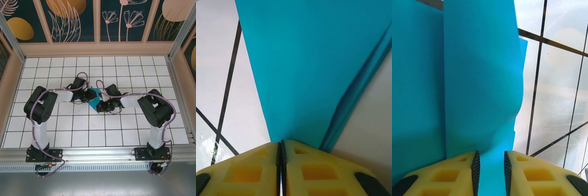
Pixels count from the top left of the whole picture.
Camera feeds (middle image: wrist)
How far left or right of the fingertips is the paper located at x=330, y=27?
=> 1.7 cm right
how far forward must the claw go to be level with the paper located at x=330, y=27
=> approx. 0.5 cm
